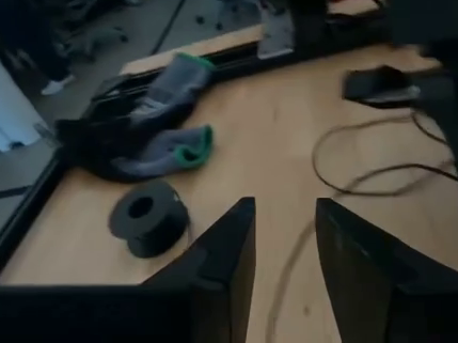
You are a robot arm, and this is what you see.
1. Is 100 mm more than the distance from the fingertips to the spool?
no
